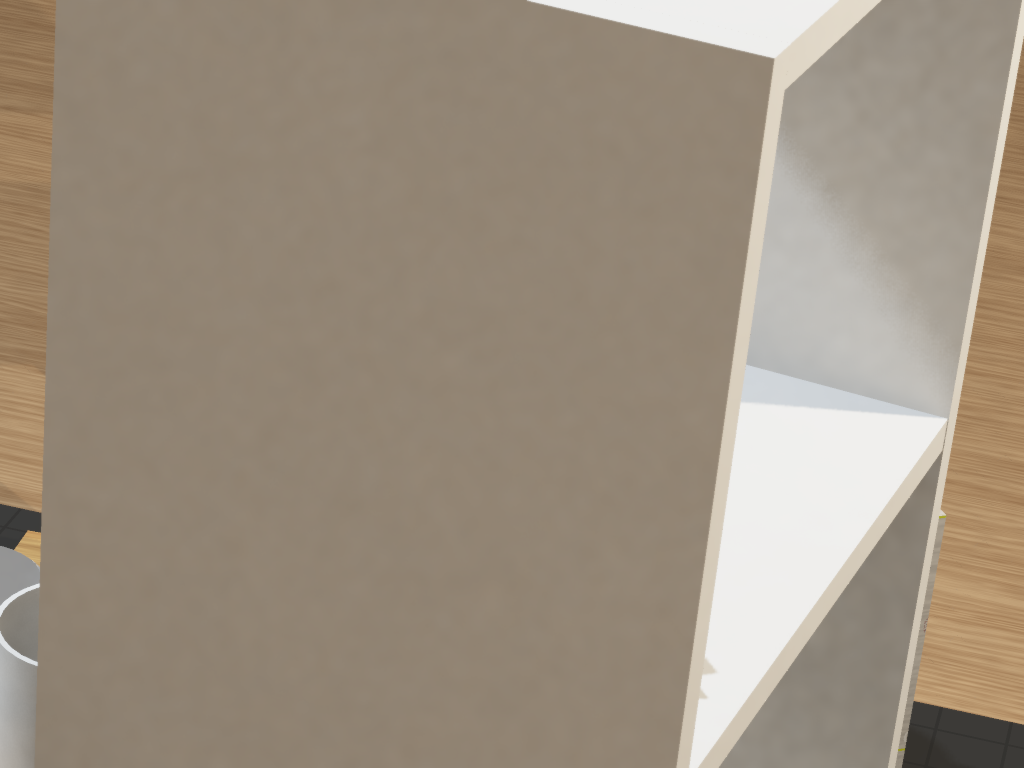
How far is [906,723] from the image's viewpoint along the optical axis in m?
1.55

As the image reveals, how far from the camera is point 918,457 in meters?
1.36

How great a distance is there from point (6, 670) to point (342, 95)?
55.9 centimetres

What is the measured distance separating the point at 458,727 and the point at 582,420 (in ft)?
0.46

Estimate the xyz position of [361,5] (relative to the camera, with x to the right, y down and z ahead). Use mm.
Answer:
(-50, -125, 1023)

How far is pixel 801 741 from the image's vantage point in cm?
149.0

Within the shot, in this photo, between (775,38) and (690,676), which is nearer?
(775,38)

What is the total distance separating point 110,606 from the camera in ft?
3.82

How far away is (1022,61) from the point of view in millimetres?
5167

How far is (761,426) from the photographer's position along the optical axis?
1369 mm

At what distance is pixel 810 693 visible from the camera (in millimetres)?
1477

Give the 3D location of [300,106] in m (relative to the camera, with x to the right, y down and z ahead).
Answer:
(-0.071, -0.094, 1.047)

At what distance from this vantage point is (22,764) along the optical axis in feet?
5.00

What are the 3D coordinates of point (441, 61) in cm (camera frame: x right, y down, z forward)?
(-2.3, -10.6, 101.9)

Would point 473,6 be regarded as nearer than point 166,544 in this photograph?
Yes

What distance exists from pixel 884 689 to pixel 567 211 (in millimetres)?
507

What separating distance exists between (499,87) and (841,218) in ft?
1.29

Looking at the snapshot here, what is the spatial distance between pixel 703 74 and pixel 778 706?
56.8 cm

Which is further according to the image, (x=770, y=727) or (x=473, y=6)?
(x=770, y=727)

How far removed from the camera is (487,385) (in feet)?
3.48

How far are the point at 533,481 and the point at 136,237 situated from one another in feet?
0.54

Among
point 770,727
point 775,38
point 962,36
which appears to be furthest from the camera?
point 770,727

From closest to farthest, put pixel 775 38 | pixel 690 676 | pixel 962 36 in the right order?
pixel 775 38 → pixel 690 676 → pixel 962 36
